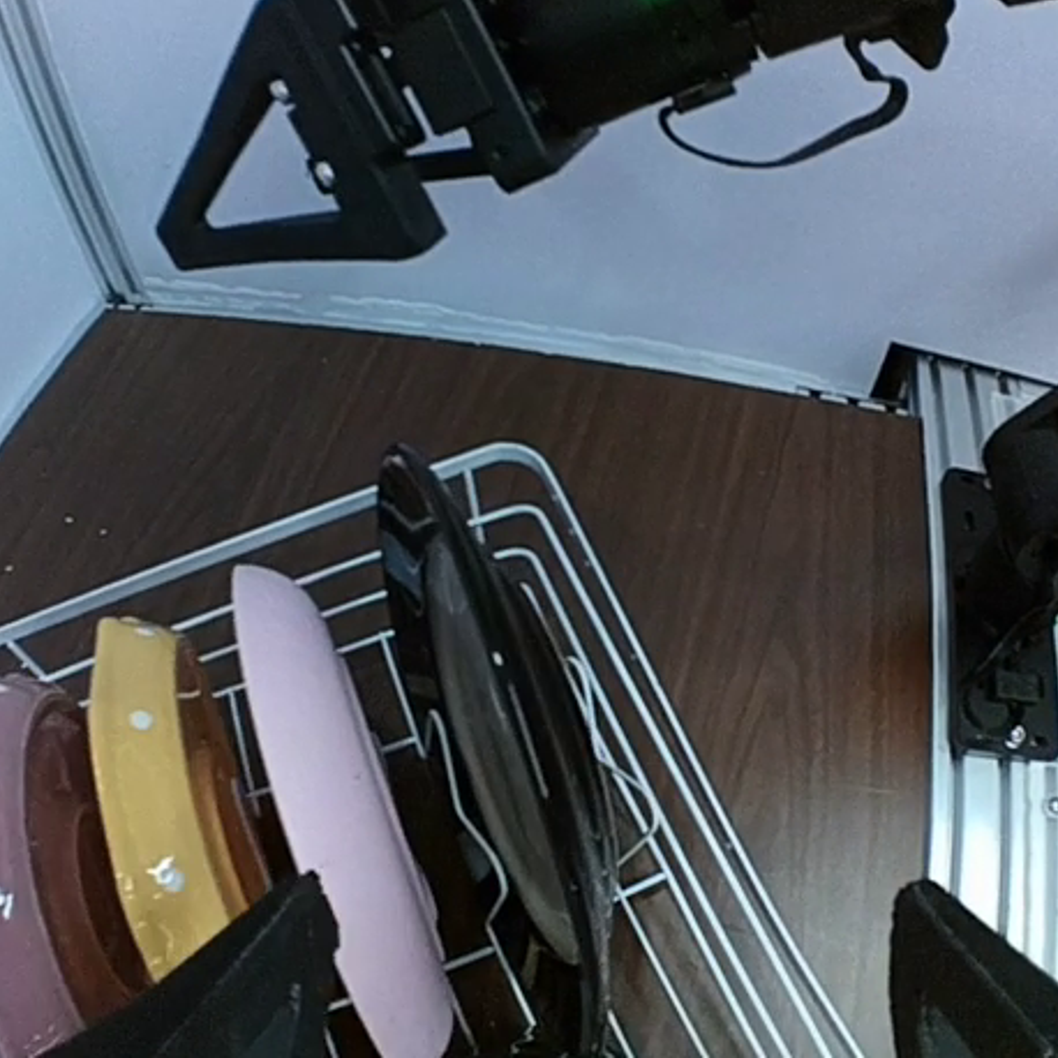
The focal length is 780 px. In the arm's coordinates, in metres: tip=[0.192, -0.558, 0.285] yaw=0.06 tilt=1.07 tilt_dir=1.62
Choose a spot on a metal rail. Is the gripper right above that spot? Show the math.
Metal rail: pixel (962, 823)
Where the gripper would land: (599, 1004)
Error right in the image ~ 0.189 m
Error up in the image ~ 0.081 m
Image right, in the arm's axes = (cos(yaw), sin(yaw)) = (cos(0.06), sin(0.06)) = (0.998, 0.060)
Image up, in the arm's axes = (-sin(yaw), cos(yaw)) = (-0.060, 0.998)
Move = error right * image right + error up * image up = 0.189 * (0.998, 0.060) + 0.081 * (-0.060, 0.998) = (0.184, 0.092) m
New position = tip + move = (0.192, -0.558) + (0.184, 0.092) = (0.376, -0.466) m
Length of the move = sqrt(0.184**2 + 0.092**2) = 0.206 m
Lined up (within 0.02 m)? 0.206 >= 0.02, so no
